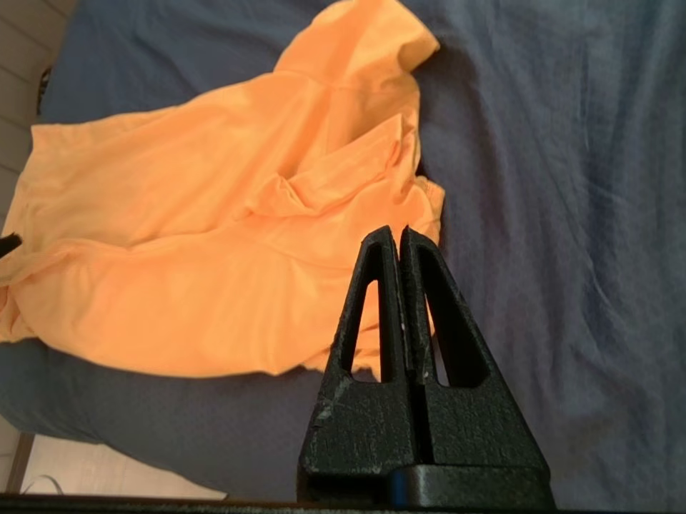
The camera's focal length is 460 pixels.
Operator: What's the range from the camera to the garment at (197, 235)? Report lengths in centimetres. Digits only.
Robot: 44
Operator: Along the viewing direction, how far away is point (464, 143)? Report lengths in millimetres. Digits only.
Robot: 352
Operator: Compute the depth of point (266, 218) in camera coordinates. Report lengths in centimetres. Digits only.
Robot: 40
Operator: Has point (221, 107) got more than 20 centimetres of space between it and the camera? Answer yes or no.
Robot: Yes
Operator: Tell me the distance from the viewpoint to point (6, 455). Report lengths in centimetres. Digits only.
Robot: 129
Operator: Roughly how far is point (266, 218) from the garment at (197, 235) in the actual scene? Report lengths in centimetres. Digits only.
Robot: 8
